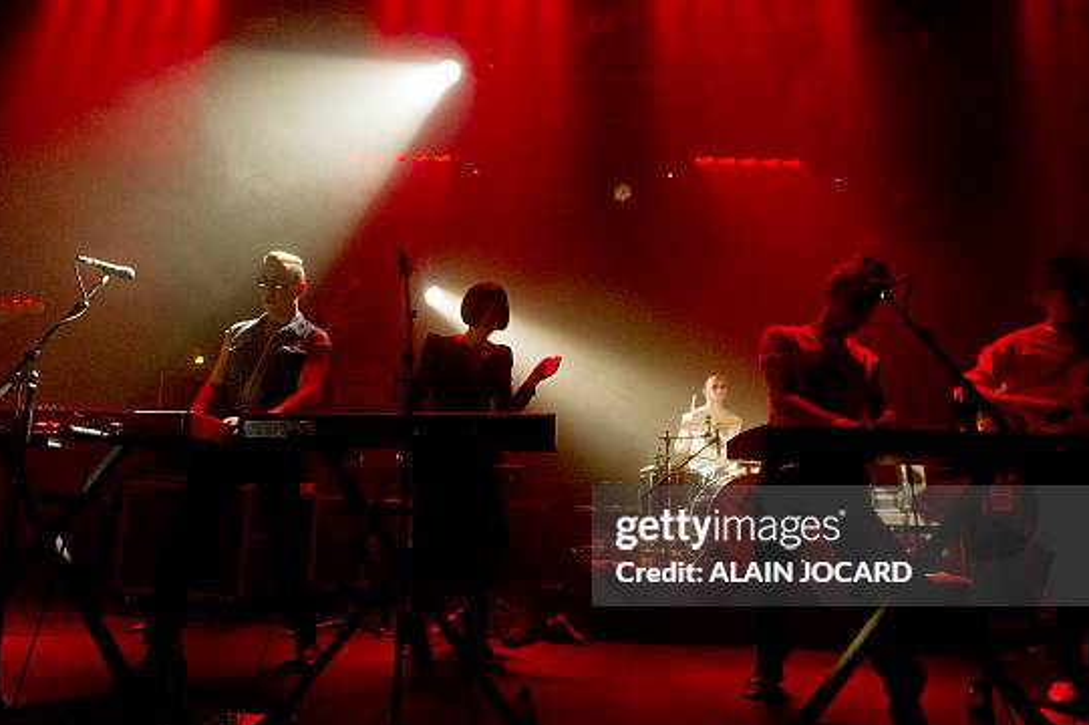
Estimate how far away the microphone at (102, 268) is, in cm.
292.8
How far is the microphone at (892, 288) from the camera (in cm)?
274.3
